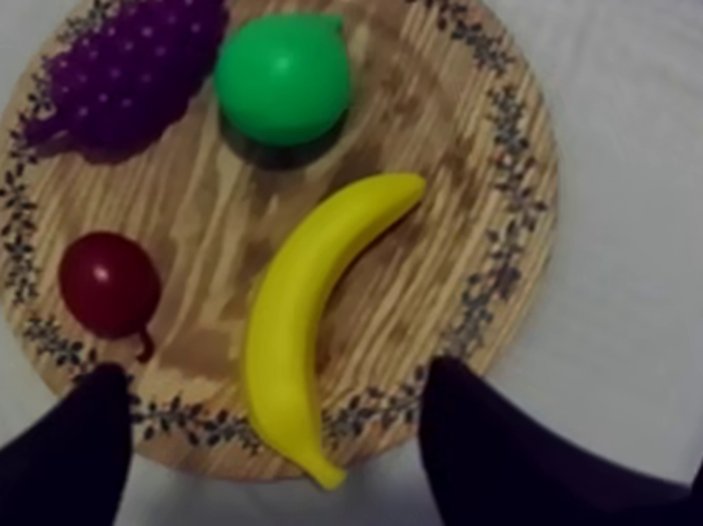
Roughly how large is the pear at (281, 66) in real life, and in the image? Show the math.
True size ≈ 7.3 cm
Endpoints: (278, 13), (287, 151)
Size in the image = √((287 − 278)² + (151 − 13)²) = 138 px
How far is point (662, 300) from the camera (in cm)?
30.2
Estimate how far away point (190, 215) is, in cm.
36.0
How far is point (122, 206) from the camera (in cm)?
36.6
